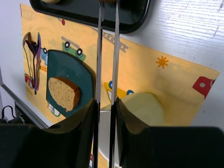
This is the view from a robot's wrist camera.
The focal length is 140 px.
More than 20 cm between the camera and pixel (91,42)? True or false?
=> true
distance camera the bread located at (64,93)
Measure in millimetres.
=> About 353 mm from the camera.
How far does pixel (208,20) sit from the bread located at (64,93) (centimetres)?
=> I get 32.3 cm.
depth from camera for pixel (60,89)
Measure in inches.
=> About 14.2 in from the camera.
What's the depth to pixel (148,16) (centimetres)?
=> It's about 21.9 cm away.
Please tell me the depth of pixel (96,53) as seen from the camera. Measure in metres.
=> The depth is 0.299 m.
